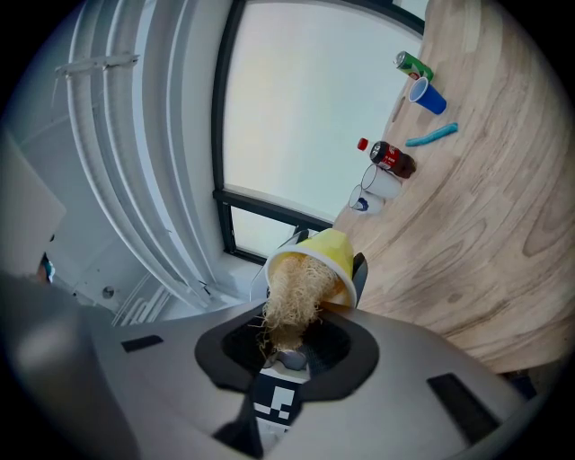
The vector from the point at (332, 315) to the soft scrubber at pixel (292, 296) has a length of 29 mm.
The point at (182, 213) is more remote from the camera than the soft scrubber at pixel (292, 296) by 957 mm.
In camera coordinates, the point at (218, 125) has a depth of 782 mm.
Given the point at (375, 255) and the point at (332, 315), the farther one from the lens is the point at (375, 255).
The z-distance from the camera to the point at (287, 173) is 992 mm.
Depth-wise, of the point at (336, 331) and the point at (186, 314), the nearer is the point at (336, 331).
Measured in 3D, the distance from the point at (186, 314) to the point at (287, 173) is 2744 mm.
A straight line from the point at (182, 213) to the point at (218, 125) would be 807 mm long.
